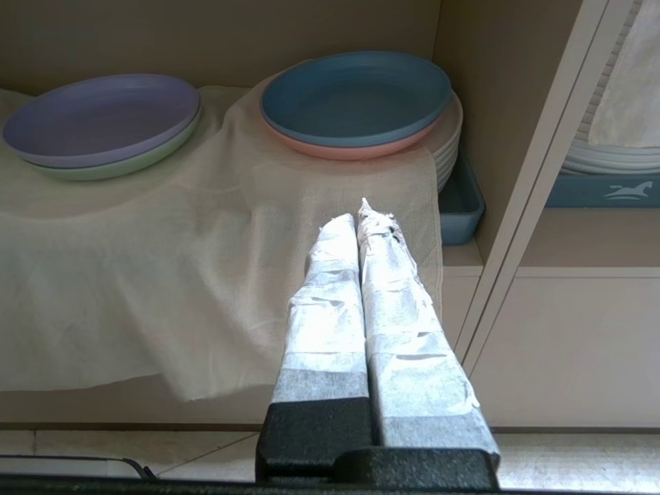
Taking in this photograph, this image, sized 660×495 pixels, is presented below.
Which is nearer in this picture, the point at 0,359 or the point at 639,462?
the point at 0,359

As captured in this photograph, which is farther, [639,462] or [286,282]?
[639,462]

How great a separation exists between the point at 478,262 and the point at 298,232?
179 mm

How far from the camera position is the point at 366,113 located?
1.558 feet

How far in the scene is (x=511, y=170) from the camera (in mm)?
370

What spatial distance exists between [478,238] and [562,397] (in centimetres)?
34.2

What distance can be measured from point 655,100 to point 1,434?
988 mm

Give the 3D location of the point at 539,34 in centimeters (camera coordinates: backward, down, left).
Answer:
(-31.7, -15.3, -15.0)

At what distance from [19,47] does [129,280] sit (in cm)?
45.3

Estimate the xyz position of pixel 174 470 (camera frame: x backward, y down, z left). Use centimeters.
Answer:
(-66.8, 34.2, 23.8)

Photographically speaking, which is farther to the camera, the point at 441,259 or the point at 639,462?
the point at 639,462

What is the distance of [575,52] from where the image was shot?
0.940 feet

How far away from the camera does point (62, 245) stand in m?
0.383

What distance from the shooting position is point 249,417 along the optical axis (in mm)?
662

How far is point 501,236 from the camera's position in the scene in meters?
0.404

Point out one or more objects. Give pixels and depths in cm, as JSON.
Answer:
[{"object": "blue plate", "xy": [355, 96], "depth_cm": 50.6}]

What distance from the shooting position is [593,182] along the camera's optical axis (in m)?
0.483

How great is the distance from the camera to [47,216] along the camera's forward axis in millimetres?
380
